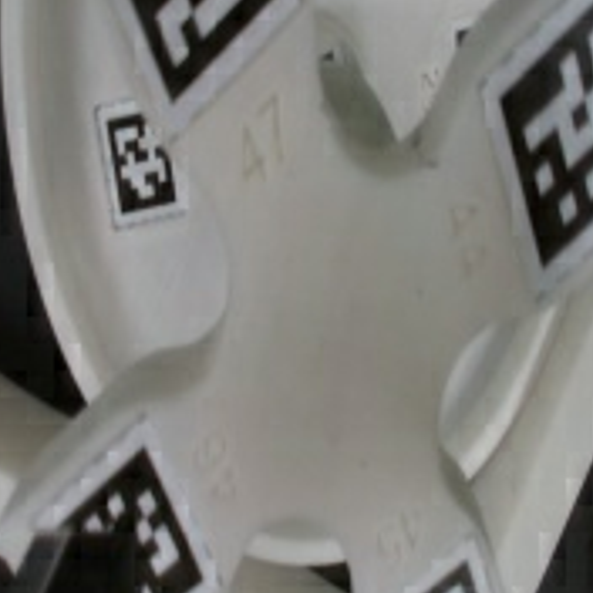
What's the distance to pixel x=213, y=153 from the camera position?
Roughly 8.7 cm.

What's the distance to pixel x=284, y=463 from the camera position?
Roughly 10.0 cm.

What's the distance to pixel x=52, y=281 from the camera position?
Roughly 19.1 cm.

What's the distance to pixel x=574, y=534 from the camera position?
Roughly 24.1 cm.

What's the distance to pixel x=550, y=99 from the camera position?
Roughly 8.5 cm.

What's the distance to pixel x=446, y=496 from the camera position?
Roughly 10.3 cm.

